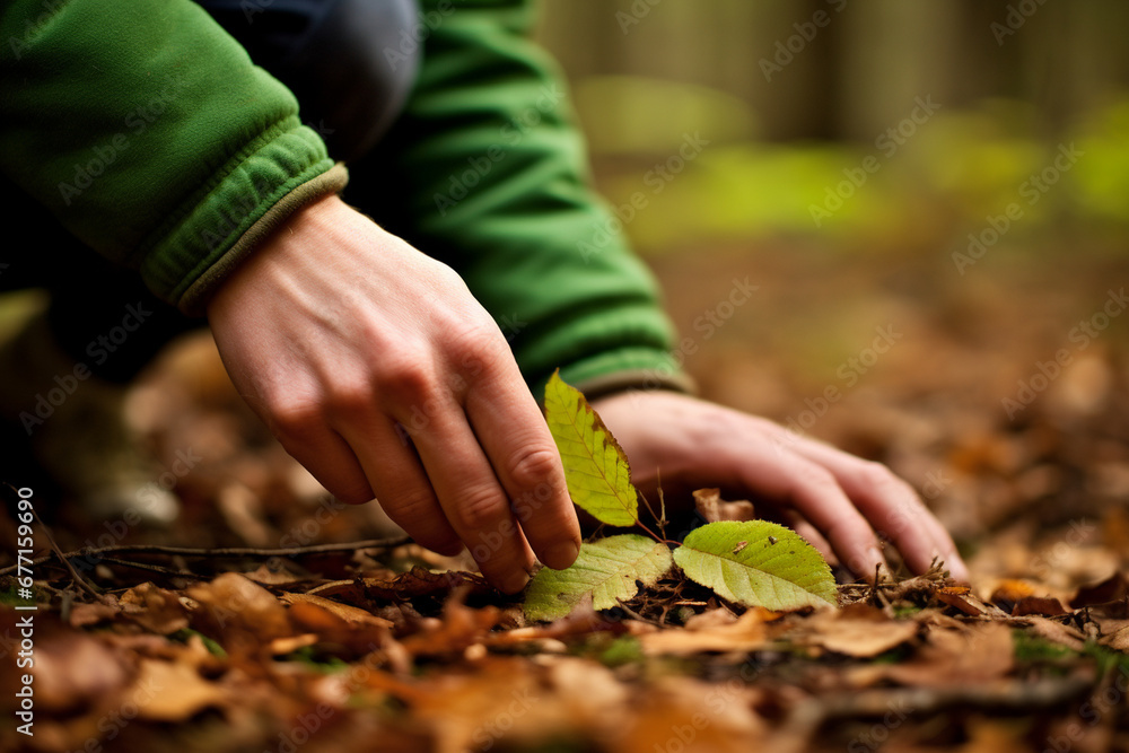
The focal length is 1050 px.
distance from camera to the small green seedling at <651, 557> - 42.8 cm.
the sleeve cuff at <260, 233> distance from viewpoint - 39.1 cm.
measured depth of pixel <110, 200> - 40.5 cm.
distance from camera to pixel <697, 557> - 42.2 cm.
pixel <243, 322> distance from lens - 39.0 cm.
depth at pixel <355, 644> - 36.3 cm.
